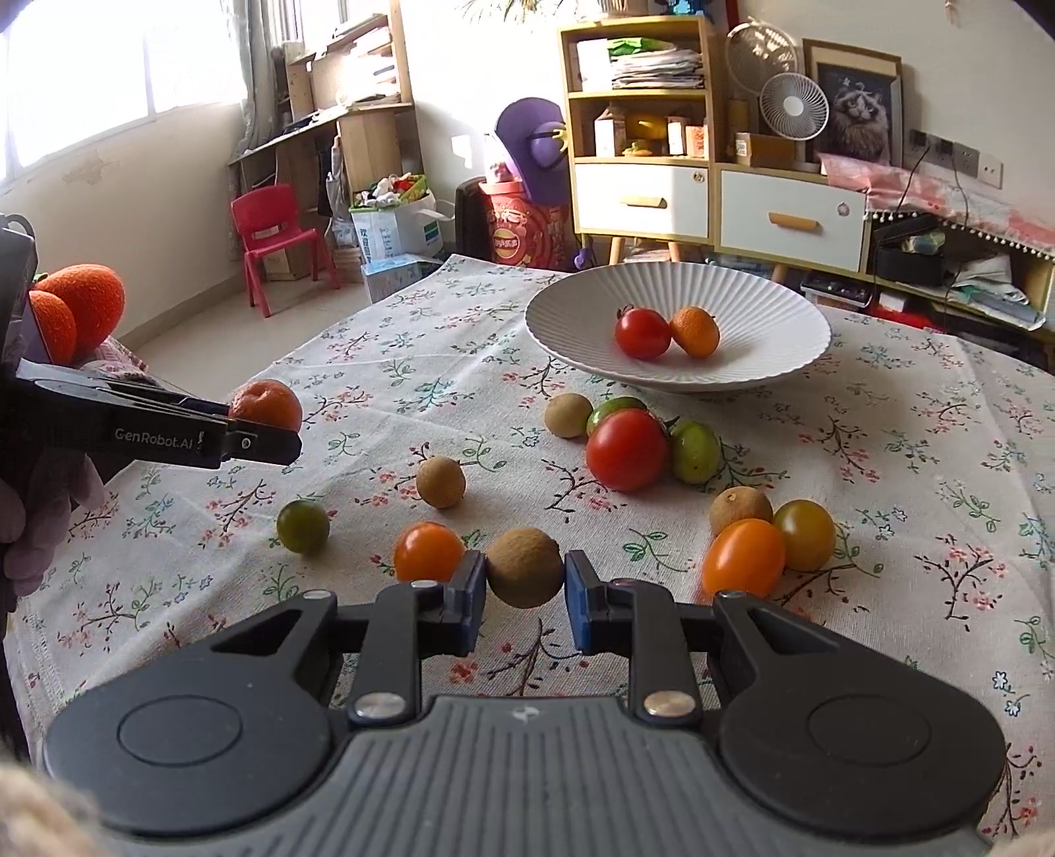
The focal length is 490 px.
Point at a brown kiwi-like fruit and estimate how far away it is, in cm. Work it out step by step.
Location: (525, 566)
Opposite edges: (514, 528), (534, 607)
Apparent span = sqrt((534 - 514)**2 + (607 - 528)**2) = 81 px
Real span ~ 2.3 cm
Depth = focal length * real span / apparent span = 490 * 2.3 / 81 = 13.9 cm
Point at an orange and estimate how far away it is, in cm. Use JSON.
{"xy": [693, 328], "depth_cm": 30.9}
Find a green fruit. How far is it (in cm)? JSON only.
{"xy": [302, 525], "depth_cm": 21.9}
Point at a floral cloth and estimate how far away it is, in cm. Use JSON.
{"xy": [921, 436], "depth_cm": 23.7}
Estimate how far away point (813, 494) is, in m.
0.215
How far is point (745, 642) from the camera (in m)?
0.069
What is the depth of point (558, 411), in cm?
27.4
